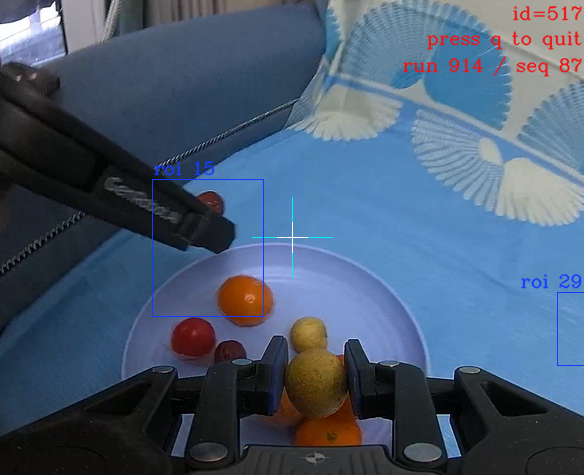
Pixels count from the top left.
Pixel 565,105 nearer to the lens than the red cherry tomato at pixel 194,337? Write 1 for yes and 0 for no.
0

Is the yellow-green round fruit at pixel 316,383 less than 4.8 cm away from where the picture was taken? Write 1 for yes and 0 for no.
0

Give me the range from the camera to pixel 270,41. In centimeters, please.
About 44.1 cm.

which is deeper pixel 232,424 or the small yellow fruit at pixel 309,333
The small yellow fruit at pixel 309,333.

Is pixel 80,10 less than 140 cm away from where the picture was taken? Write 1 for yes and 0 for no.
1

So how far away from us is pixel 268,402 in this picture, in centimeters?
About 9.5 cm.

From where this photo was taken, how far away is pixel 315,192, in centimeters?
About 39.0 cm.

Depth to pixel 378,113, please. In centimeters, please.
About 51.4 cm.

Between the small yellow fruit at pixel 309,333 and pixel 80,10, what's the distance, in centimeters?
About 107.7 cm.

